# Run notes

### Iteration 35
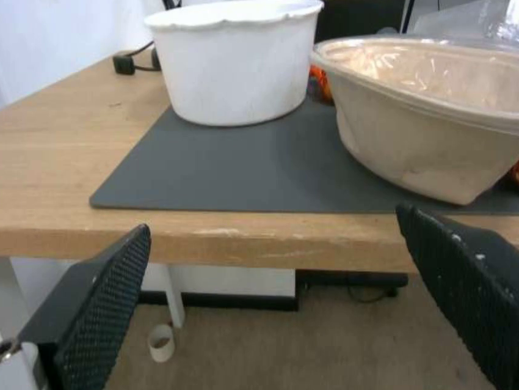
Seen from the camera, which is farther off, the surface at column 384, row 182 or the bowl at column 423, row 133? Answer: surface at column 384, row 182
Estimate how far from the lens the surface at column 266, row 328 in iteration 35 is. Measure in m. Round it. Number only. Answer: 1.08
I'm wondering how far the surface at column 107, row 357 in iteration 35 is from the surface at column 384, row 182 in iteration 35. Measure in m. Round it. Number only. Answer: 0.21

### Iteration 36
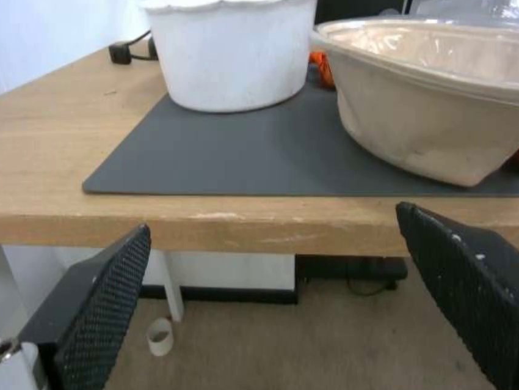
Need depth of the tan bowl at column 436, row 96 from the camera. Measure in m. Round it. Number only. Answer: 0.17
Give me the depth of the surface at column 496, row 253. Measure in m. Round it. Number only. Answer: 0.08
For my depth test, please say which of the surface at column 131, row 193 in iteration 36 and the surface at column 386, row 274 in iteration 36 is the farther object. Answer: surface at column 386, row 274 in iteration 36
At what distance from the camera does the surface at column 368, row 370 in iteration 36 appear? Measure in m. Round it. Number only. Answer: 0.96
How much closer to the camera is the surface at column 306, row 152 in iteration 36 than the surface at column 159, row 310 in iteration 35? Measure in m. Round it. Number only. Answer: 0.89
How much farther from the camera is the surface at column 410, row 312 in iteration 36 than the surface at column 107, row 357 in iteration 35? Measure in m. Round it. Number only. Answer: 1.03
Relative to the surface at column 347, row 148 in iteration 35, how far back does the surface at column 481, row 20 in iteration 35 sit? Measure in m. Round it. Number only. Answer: 0.16
